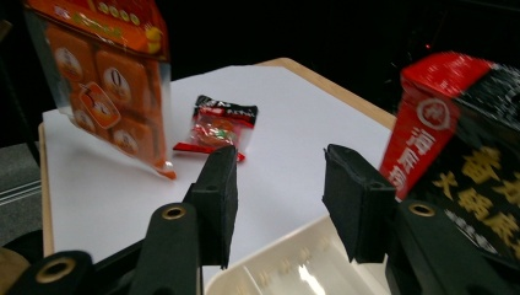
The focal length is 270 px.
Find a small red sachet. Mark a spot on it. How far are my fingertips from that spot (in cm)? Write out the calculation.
Where the fingertips would meet: pixel (280, 168), depth ≈ 11.2 cm
Small red sachet: pixel (218, 129), depth ≈ 42.3 cm
Ahead = object depth - fingertip depth = 42.3 - 11.2 = 31.1 cm
Right of the fingertips ≈ -7.2 cm
Down from the fingertips ≈ -3.8 cm
Distance = √(ahead² + right² + down²) = √(31.1² + (-7.2)² + (-3.8)²) = 32.1 cm
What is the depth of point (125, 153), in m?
0.344
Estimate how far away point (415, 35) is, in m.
1.707
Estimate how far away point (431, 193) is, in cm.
20.6
